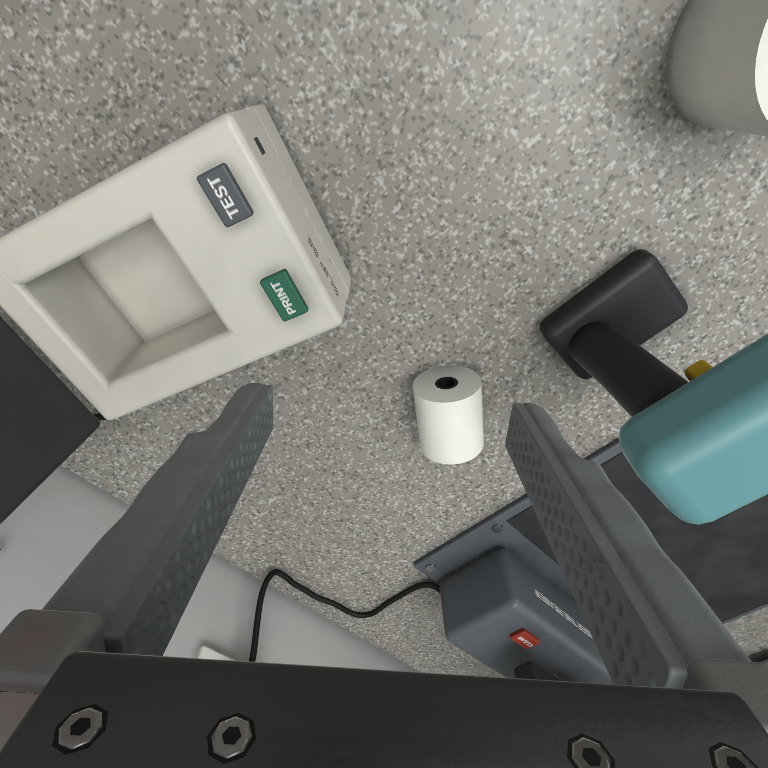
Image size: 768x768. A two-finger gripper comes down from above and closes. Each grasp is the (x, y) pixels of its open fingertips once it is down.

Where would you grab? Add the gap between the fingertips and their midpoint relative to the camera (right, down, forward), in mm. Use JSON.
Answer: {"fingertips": [[402, 414], [493, 404]], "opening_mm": 70, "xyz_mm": [49, 20, 376]}

